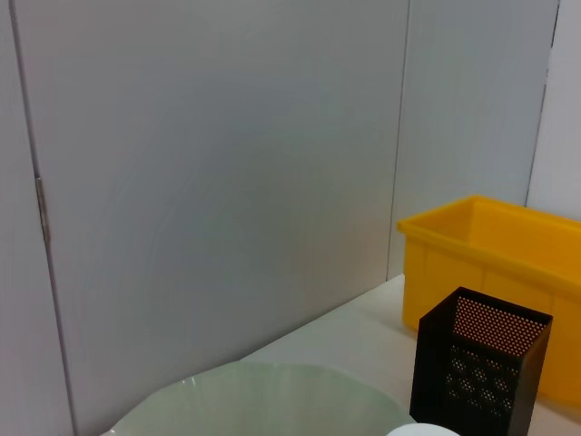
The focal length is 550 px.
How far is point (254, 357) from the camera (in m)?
0.54
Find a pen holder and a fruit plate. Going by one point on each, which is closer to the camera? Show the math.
Pen holder: at (476, 363), depth: about 37.6 cm
Fruit plate: at (263, 391), depth: about 43.0 cm
Compare the depths: 37.6 < 43.0
Closer to the camera: pen holder
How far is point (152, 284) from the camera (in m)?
0.46
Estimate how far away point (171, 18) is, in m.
0.41
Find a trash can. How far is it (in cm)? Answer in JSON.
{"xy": [508, 246], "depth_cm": 61.0}
